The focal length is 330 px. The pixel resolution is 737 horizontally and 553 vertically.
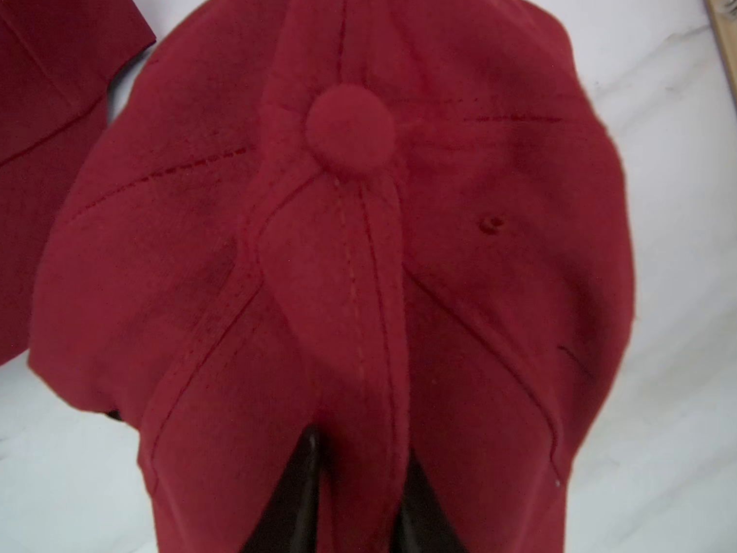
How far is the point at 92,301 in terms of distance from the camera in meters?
0.09

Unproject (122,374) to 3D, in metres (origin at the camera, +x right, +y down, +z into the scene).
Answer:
(-0.071, 0.026, 0.091)

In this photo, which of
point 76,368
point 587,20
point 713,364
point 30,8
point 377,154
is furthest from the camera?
point 587,20

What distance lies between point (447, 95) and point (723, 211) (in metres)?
0.18

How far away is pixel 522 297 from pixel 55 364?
13.7 cm

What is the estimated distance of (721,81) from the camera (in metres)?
0.18

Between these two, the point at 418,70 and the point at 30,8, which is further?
the point at 30,8

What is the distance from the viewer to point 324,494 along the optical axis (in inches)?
3.09

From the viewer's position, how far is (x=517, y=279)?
3.51 inches

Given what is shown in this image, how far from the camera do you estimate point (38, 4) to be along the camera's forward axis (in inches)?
5.02

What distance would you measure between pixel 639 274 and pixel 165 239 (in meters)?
0.20

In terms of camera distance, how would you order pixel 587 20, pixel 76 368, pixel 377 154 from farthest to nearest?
pixel 587 20, pixel 76 368, pixel 377 154

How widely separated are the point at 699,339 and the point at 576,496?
89mm

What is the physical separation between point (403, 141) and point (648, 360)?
0.518 feet

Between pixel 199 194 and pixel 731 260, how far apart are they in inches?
9.22

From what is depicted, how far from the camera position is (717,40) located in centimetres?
18.1

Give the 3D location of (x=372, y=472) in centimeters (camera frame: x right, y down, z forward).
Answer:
(0.1, 3.9, 7.2)

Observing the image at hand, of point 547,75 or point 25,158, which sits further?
point 25,158

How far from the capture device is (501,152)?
8.7 centimetres

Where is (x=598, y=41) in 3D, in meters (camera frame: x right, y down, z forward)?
(0.126, -0.120, 0.180)

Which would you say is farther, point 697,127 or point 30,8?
point 697,127

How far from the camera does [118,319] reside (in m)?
0.09

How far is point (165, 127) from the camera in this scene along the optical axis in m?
0.08
